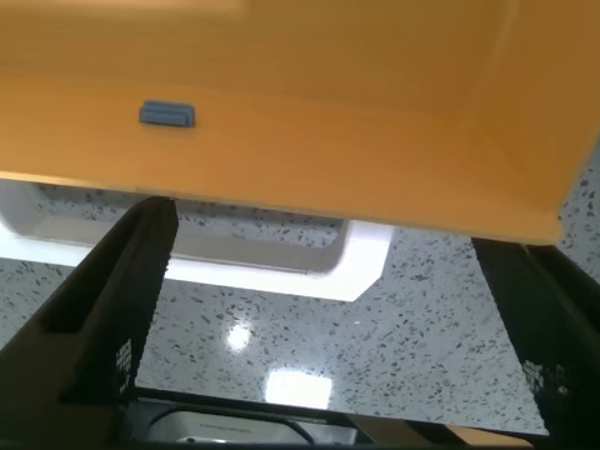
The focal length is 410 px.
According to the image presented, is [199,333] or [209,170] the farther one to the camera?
[199,333]

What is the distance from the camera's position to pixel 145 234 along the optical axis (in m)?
0.10

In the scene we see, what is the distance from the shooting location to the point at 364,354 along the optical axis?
0.21m

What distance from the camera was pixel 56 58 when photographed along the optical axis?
0.13 metres

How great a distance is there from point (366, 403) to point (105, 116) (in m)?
0.20

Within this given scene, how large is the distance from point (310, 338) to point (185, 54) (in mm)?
142

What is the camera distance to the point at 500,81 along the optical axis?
122 millimetres

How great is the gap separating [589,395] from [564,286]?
24mm

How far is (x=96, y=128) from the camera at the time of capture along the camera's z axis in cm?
10.9

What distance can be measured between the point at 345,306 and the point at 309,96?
101mm

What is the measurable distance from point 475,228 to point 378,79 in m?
0.06

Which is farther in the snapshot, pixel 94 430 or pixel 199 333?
pixel 199 333

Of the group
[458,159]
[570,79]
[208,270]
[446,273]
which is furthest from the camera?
[446,273]

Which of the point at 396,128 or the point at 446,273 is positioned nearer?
the point at 396,128

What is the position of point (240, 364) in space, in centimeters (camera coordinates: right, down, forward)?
(-3.3, 7.6, 22.1)

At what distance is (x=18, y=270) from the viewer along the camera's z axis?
0.20 m

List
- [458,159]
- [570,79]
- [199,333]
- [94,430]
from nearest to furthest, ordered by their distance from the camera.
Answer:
[94,430] → [570,79] → [458,159] → [199,333]

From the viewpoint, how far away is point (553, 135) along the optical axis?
0.307 feet

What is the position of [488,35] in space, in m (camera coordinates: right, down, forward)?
(0.056, -0.057, 0.122)

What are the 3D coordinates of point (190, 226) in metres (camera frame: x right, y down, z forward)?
(-0.047, 0.001, 0.174)

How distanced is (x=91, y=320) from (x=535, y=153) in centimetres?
10.7

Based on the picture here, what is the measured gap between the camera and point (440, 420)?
0.777 ft

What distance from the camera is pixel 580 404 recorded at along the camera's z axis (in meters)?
0.08
